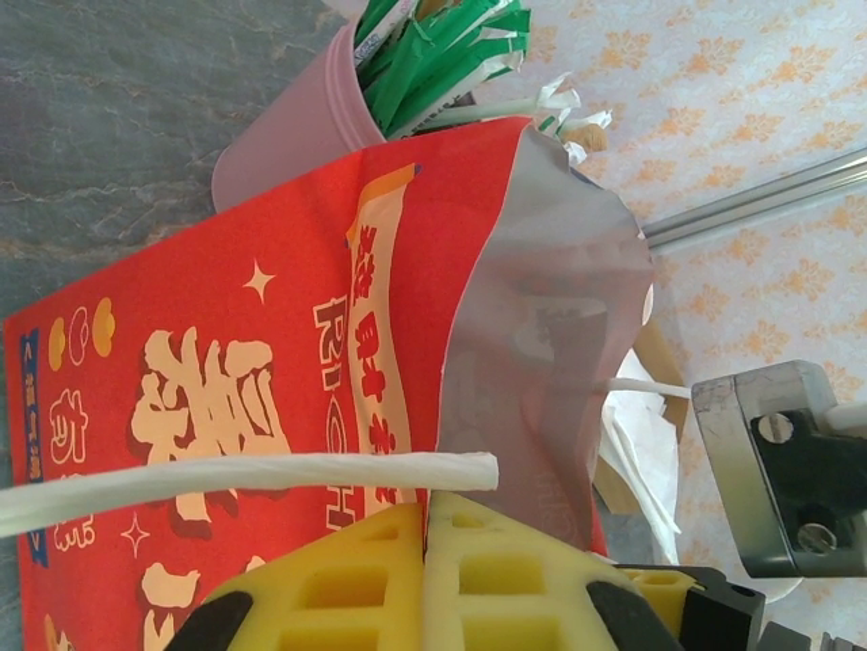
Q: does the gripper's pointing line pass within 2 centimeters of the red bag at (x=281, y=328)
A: No.
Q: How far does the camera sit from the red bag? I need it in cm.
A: 15.0 centimeters.
